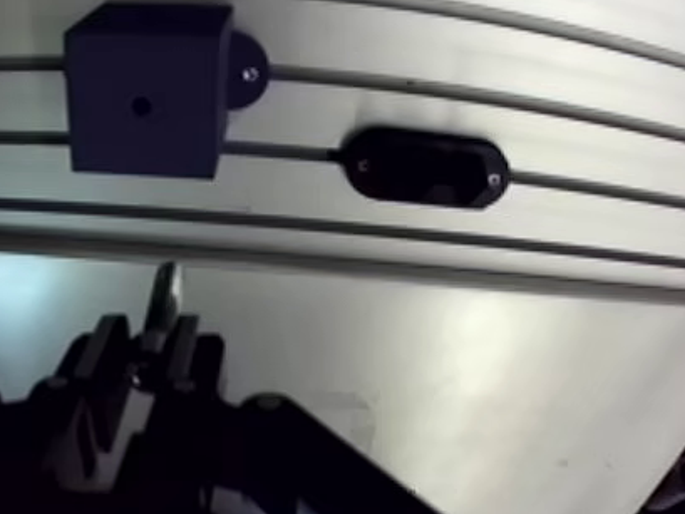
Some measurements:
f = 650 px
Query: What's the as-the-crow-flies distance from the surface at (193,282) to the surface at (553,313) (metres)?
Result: Looks like 0.260 m.
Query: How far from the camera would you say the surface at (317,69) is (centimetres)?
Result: Somewhere near 36.3 cm.
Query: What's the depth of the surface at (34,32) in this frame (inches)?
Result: Around 12.9 in.
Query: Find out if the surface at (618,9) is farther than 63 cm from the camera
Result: no
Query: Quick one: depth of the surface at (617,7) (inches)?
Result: Close to 13.4 in.
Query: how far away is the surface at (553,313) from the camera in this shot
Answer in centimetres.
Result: It's roughly 45.6 cm from the lens.
